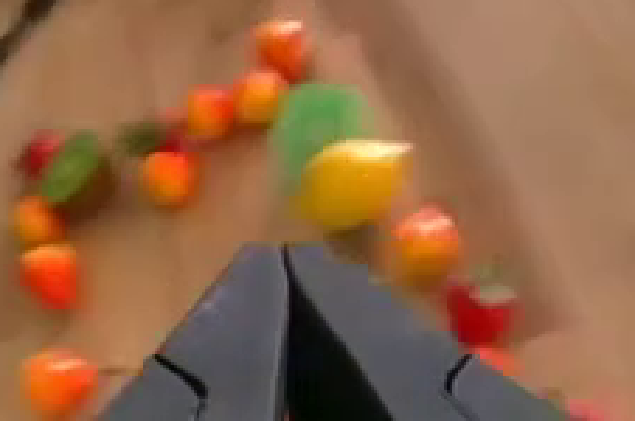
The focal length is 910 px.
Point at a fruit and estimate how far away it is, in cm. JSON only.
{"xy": [60, 374], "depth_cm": 45.8}
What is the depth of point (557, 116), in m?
0.47
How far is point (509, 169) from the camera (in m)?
0.46
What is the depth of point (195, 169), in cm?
54.1
